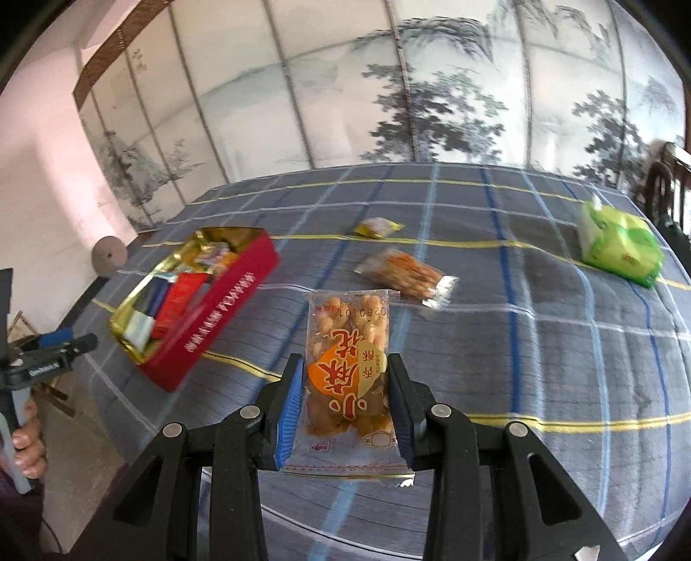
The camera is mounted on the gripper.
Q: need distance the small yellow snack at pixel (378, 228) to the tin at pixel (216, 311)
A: around 8.8 inches
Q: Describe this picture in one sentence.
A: A gripper is positioned over a cloth-covered table with several snack packages and an open red and gold container of packets, in front of panels painted with trees, while a hand holds another gripper at the left.
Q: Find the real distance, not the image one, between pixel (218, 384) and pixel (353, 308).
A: around 7.1 inches
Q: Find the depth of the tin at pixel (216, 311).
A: around 10.7 inches
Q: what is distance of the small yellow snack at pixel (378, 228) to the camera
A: around 13.2 inches
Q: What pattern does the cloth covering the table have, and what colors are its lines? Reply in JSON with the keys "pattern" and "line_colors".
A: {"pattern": "plaid", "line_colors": ["yellow", "blue", "white"]}
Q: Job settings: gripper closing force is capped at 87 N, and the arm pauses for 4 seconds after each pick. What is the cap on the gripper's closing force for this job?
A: The gripper's closing force is capped at 87 N.
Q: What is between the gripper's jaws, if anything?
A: A clear snack packet with an orange label
